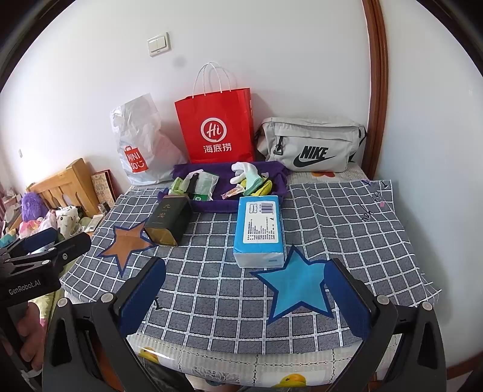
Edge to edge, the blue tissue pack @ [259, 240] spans 8.8 centimetres.
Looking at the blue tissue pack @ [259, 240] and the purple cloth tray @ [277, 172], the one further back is the purple cloth tray.
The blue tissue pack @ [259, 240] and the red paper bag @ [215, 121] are 40.3 centimetres apart.
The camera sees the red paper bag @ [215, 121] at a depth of 53.8 centimetres.
